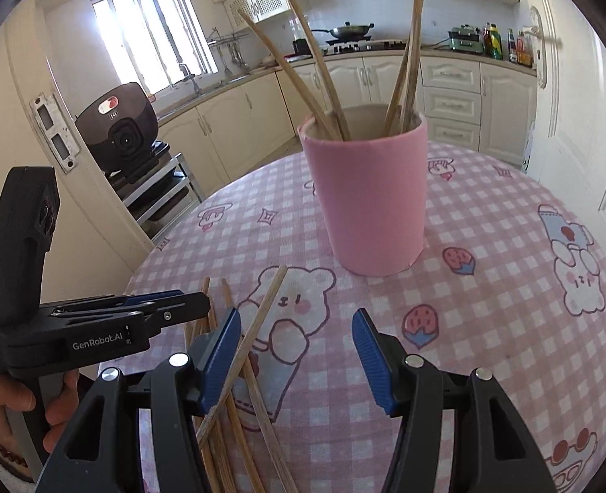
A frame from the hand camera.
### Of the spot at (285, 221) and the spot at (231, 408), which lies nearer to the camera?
The spot at (231, 408).

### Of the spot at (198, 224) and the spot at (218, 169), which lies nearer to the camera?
The spot at (198, 224).

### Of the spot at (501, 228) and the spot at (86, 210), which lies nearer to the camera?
The spot at (501, 228).

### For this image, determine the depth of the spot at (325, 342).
~0.156 m.

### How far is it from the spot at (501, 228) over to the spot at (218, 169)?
~1.703 m.

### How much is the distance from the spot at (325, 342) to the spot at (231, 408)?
~0.078 m.

